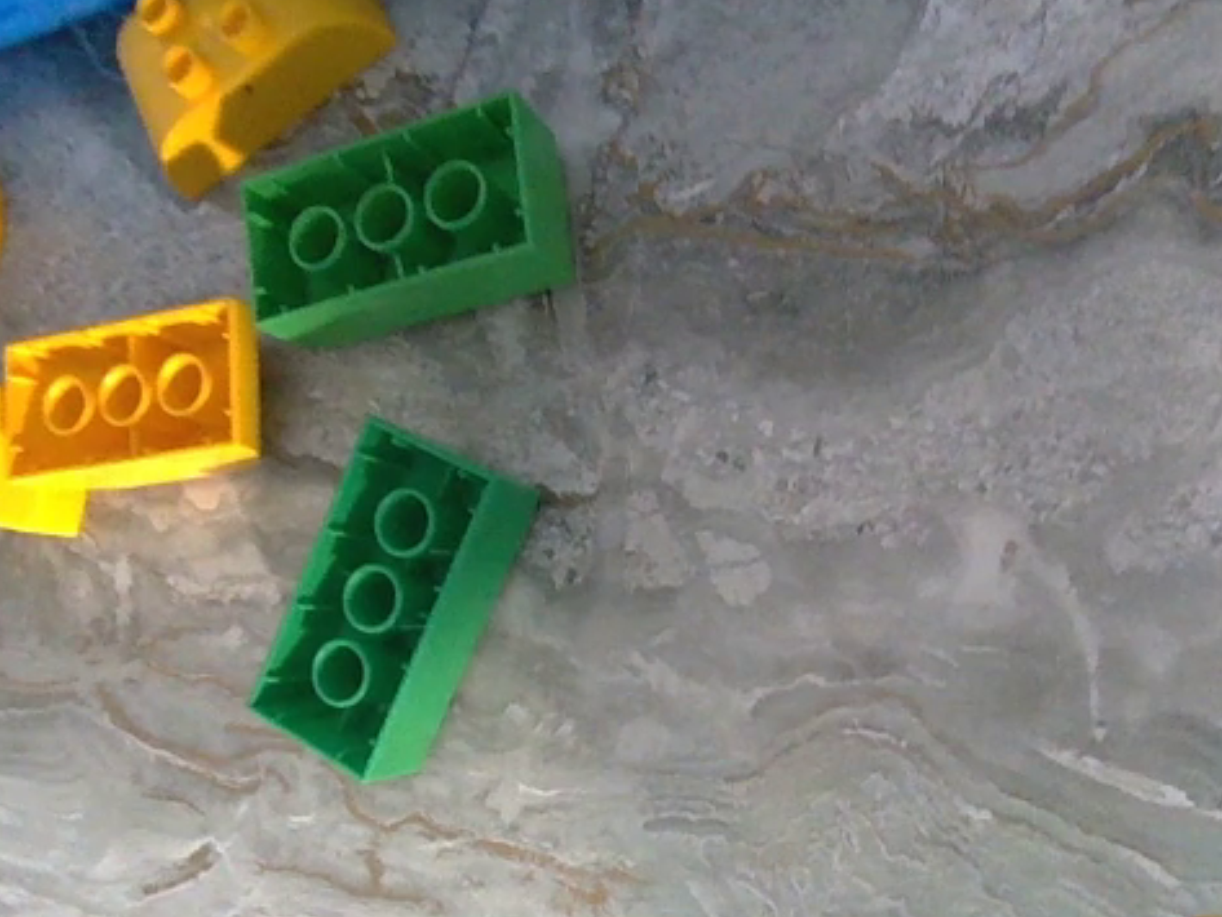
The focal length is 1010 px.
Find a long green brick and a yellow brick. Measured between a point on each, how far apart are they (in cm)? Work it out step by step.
Long green brick: at (419, 543), depth ≈ 19.9 cm
Yellow brick: at (138, 401), depth ≈ 21.8 cm
Offset across the image ≈ 7.4 cm
Depth offset = 21.8 - 19.9 = 1.9 cm
Total distance = √(offset across the image² + depth offset²) = √(7.4² + 1.9²) = 7.6 cm
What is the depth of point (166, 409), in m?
0.21
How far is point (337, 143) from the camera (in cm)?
22.7
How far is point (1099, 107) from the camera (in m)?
0.18
